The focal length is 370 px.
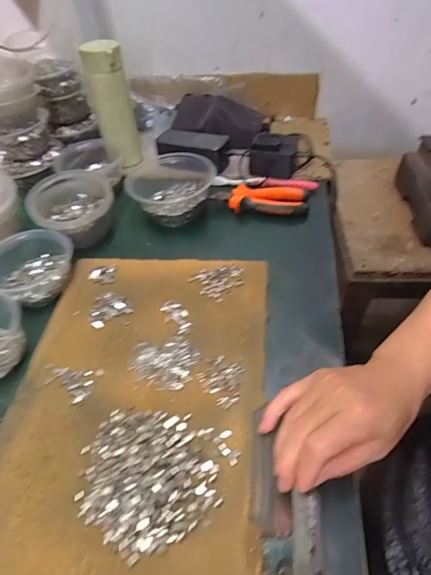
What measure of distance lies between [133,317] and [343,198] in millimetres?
395

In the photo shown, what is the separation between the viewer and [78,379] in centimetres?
40.6

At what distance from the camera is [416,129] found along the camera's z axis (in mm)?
788

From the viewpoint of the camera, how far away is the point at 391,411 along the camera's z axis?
288 mm

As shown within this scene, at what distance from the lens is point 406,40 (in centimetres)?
57.7

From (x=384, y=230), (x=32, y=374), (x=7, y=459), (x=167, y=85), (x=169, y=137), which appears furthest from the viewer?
(x=167, y=85)

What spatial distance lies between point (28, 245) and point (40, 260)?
2.9cm

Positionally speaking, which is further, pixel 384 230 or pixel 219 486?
pixel 384 230

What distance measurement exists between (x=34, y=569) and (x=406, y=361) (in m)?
0.353

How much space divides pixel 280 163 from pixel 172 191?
0.612 ft

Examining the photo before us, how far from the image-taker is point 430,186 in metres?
0.542

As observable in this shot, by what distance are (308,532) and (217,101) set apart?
0.689m

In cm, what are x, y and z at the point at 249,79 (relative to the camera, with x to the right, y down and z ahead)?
(6.6, -40.9, 73.2)

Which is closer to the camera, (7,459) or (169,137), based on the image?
(7,459)

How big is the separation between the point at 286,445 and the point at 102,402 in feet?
0.641

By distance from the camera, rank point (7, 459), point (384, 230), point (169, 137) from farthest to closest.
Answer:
point (169, 137) > point (384, 230) > point (7, 459)

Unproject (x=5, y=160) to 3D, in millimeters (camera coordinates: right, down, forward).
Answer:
(-350, -212, 619)

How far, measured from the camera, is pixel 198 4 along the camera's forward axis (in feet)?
1.867

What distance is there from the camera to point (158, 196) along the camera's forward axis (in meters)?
0.625

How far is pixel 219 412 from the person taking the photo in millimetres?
369

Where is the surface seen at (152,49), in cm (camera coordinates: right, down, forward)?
(-12.5, -47.0, 73.4)

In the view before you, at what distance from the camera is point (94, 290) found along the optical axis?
49.1 cm

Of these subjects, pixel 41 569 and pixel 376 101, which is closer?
pixel 41 569
